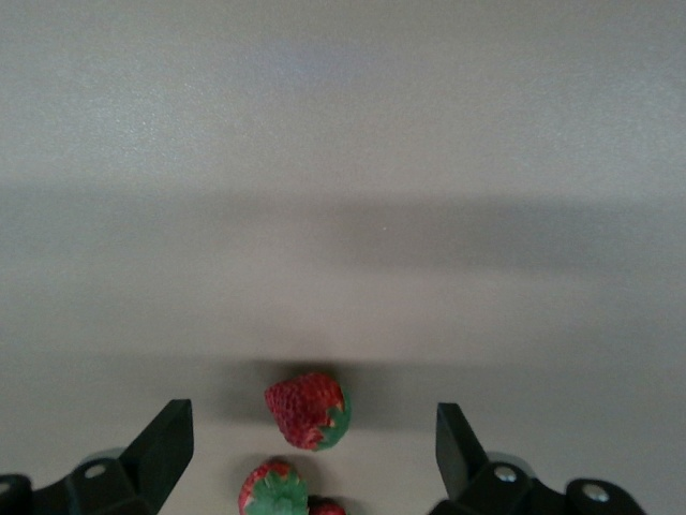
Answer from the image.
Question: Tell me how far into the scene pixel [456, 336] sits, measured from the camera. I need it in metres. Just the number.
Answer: 0.185

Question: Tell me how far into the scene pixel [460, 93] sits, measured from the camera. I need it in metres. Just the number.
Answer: 0.161

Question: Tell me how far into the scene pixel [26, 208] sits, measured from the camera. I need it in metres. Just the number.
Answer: 0.173

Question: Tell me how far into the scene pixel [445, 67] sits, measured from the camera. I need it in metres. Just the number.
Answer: 0.159

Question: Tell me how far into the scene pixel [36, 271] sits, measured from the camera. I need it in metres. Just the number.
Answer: 0.179

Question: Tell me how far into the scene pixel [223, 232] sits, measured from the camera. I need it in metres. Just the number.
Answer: 0.175

